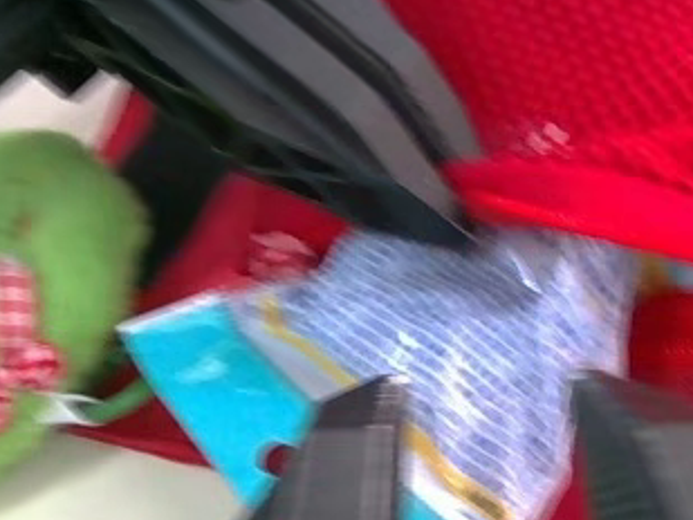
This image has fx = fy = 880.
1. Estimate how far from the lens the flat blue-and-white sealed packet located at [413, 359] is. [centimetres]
It's 13.4 cm away.
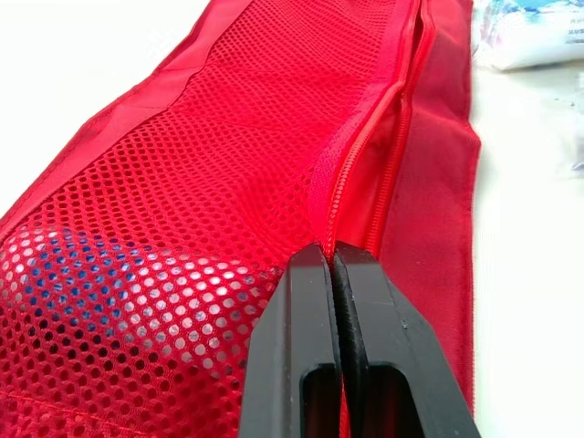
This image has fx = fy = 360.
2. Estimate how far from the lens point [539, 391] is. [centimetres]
It's 10.6 cm away.
